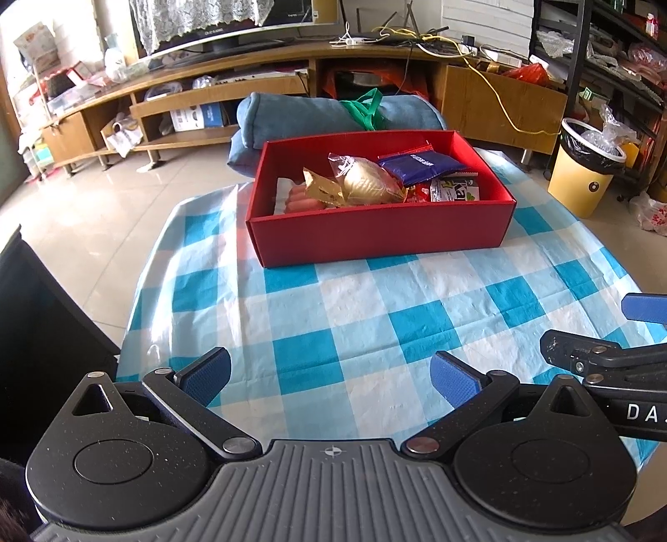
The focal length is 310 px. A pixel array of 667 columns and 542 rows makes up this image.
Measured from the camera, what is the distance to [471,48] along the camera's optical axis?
75.7 cm

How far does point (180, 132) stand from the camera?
40.58 inches

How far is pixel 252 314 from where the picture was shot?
306 mm

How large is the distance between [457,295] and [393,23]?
1.168m

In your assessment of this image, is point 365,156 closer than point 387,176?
No

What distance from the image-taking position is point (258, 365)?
27.0 cm

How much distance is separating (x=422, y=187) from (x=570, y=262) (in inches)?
8.74

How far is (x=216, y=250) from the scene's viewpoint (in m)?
0.365

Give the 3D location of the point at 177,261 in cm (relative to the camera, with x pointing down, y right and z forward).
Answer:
(-2.6, -19.7, 36.3)

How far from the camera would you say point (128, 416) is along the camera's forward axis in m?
0.062

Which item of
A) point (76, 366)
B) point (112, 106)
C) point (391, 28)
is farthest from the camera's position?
point (112, 106)

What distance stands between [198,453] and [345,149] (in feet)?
1.418

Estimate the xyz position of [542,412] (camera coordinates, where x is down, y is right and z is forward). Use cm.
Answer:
(3.4, 5.5, 6.3)

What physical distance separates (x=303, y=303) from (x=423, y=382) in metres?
0.138

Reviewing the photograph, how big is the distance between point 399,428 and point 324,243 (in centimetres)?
19.2

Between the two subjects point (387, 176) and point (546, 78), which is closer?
point (387, 176)

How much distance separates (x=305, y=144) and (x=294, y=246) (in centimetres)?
18.3

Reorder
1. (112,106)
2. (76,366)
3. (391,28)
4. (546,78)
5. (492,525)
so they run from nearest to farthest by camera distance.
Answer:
(492,525) → (76,366) → (546,78) → (391,28) → (112,106)

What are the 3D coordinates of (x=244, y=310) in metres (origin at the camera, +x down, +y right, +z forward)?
(0.029, -0.090, 0.308)

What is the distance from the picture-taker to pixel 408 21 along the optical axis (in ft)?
2.713

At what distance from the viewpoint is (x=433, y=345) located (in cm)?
27.1

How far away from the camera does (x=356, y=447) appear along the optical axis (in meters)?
0.061

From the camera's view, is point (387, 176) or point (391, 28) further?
point (391, 28)
